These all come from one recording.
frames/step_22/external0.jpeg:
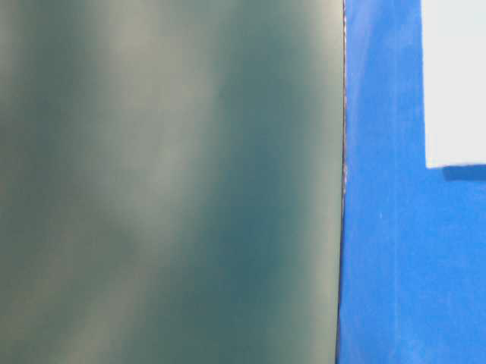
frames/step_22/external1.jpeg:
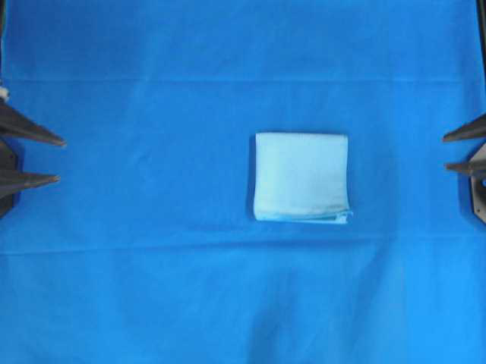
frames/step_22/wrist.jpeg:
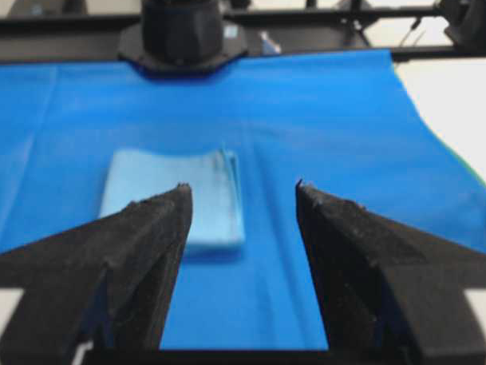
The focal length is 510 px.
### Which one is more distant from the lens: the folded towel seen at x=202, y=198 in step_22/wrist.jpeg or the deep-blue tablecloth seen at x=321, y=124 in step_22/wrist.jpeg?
The deep-blue tablecloth

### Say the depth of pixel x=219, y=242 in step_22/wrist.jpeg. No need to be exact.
49 centimetres

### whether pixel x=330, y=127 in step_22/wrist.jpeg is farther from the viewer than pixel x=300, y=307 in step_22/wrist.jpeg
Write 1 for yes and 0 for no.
1

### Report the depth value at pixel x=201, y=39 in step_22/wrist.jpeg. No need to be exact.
75 centimetres

